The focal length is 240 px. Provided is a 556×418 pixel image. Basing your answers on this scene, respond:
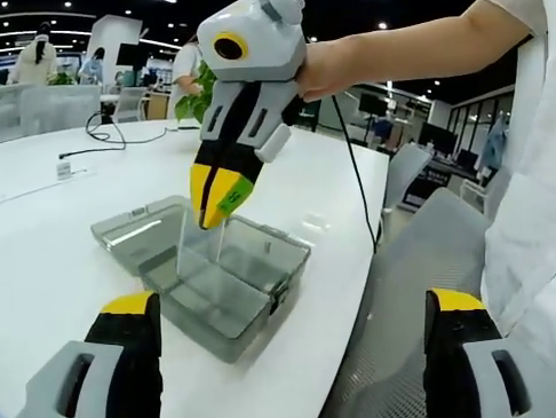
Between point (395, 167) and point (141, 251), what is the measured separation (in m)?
1.40

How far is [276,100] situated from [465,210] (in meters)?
0.26

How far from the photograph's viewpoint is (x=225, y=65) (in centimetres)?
16.7

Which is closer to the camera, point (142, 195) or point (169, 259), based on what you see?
point (169, 259)

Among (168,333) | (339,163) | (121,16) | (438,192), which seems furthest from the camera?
(121,16)

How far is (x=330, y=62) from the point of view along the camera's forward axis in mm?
193

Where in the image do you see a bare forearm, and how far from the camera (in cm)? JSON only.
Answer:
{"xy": [411, 30], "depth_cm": 18.7}

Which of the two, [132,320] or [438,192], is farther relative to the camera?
[438,192]

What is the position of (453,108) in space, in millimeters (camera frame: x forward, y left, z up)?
(4780, -4710, 2617)

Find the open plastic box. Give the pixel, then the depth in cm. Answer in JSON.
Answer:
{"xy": [211, 333], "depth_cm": 16.0}

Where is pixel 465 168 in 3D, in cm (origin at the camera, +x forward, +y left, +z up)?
(239.0, -240.5, 46.6)

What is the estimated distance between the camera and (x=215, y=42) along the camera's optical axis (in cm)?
14.1

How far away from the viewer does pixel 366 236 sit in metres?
0.44

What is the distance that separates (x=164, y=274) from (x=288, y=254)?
0.492 ft

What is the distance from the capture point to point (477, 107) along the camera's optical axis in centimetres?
366.7

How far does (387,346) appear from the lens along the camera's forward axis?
19.2 cm

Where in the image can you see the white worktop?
[23,237]

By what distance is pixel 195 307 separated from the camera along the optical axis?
22.3 cm

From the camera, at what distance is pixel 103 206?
1.106 ft

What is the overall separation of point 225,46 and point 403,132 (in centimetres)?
595.9
